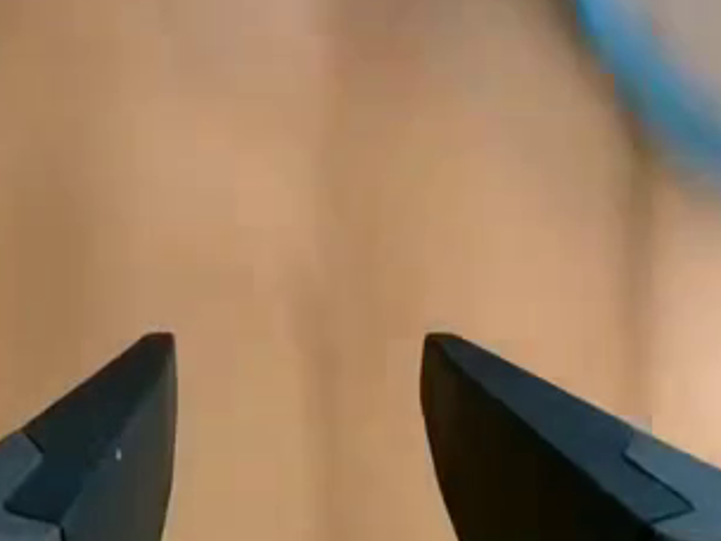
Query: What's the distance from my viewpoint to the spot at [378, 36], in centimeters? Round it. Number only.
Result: 19
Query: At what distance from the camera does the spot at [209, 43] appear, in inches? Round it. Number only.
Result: 7
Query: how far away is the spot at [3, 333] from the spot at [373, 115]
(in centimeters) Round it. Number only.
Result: 10
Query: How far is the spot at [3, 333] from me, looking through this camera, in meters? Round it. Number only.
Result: 0.16
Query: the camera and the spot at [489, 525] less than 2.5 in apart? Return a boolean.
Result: false
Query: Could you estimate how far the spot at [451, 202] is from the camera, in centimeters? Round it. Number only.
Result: 20
